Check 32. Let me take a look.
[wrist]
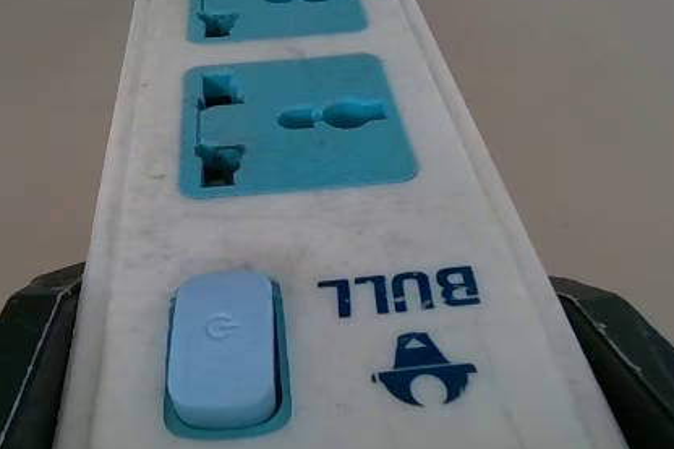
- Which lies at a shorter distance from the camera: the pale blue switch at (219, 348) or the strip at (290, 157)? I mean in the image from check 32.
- The pale blue switch.
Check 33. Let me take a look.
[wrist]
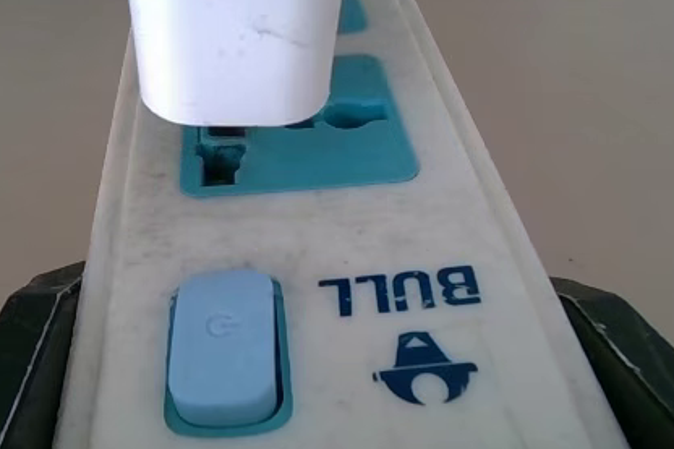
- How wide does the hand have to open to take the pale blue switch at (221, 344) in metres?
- 0.011 m.
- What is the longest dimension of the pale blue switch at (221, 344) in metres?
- 0.017 m.
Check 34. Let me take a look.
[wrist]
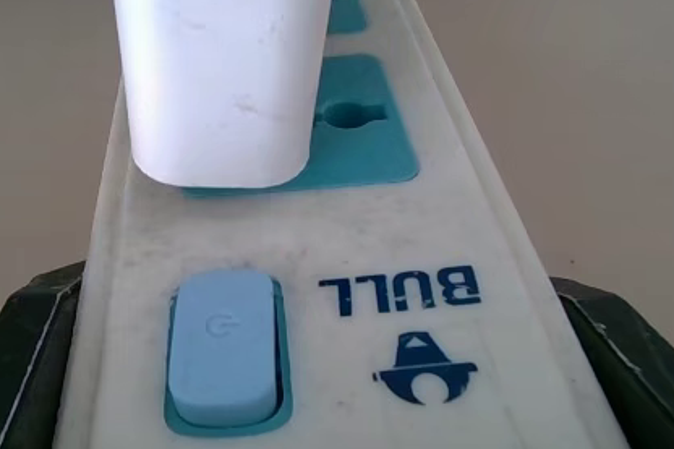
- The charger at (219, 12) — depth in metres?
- 0.069 m.
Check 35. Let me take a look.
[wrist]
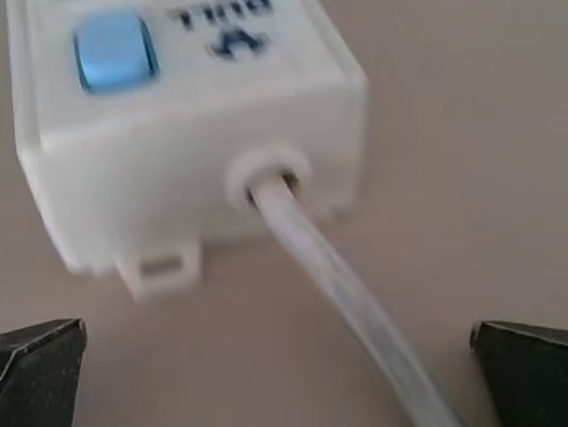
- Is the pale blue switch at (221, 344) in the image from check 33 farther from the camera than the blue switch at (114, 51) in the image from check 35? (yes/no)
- No.
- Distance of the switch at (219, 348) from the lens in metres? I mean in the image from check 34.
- 0.067 m.
